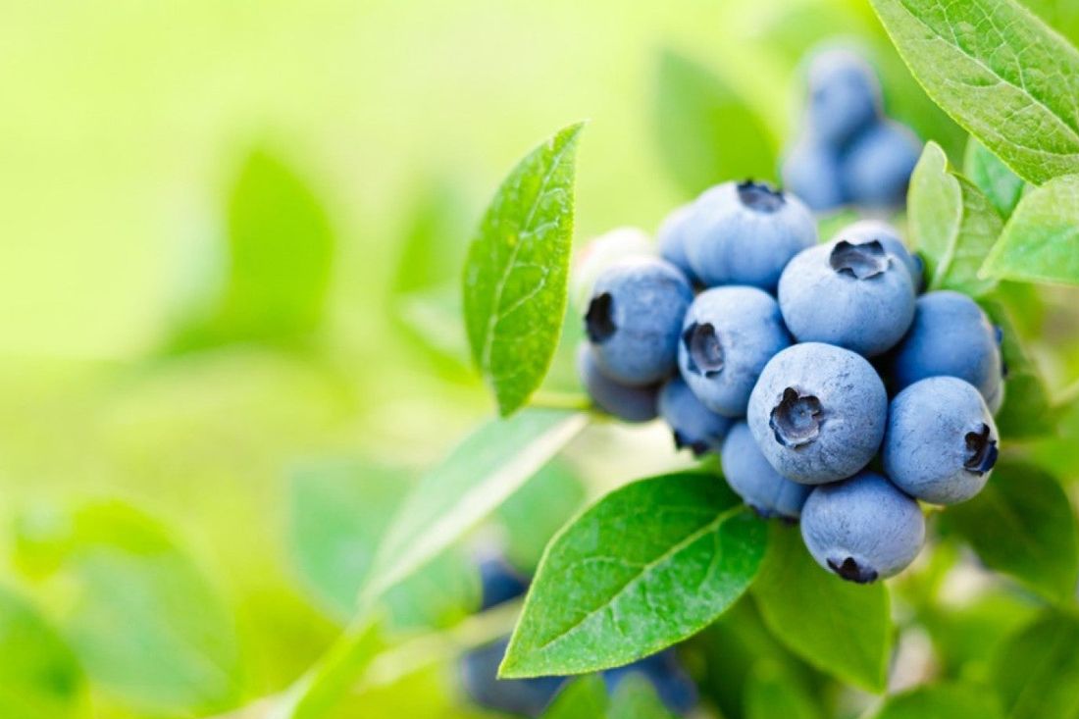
Can you estimate how long the blueberry cluster at [801, 369] is?
(A) 0.05 m
(B) 0.01 m
(C) 0.09 m
(D) 0.03 m
A
From where this photo was taken, how far away is the blueberry at [817, 412]?
(A) 0.05 m
(B) 0.12 m
(C) 0.08 m
(D) 0.20 m
D
Before the grasp: does the blueberry at [817, 412] fit within a 0.03 m grip aperture?
(A) Yes
(B) No
A
What distance is the blueberry cluster at [801, 369] from the camera at?
(A) 0.20 m
(B) 0.08 m
(C) 0.05 m
(D) 0.12 m
A
